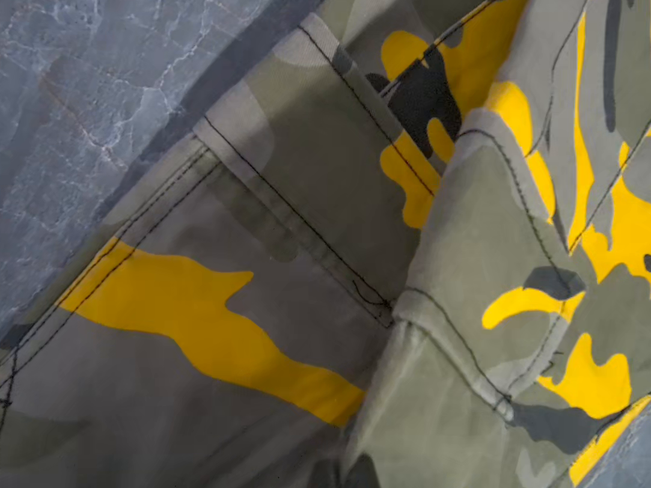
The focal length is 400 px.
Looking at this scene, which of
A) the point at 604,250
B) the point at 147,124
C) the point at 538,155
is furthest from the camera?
the point at 604,250

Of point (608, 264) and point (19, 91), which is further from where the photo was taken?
point (608, 264)

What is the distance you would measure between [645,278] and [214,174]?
22.4 centimetres

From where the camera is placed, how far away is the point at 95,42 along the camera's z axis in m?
0.165

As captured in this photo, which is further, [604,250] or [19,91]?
[604,250]

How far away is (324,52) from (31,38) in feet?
0.376

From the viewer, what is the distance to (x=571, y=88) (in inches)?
6.37

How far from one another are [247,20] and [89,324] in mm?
140

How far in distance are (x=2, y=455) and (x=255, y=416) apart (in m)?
0.109

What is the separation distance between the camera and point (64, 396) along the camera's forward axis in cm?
17.9

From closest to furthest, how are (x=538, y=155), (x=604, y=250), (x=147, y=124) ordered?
1. (x=538, y=155)
2. (x=147, y=124)
3. (x=604, y=250)

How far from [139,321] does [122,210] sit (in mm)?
46

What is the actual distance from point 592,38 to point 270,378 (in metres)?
0.195

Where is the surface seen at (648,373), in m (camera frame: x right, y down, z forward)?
(0.179, 0.067, 0.219)

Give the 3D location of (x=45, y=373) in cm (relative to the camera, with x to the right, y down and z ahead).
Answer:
(-12.1, 5.3, 17.7)

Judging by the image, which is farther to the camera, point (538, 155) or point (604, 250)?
point (604, 250)

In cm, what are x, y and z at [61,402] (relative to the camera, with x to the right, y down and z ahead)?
(-11.6, 6.5, 17.9)

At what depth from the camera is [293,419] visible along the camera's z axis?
197 mm

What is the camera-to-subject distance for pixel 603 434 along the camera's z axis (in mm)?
215

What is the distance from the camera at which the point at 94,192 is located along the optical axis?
173mm

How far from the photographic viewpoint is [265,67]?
17.6 centimetres

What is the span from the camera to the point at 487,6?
0.181 meters

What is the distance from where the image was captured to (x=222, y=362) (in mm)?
189
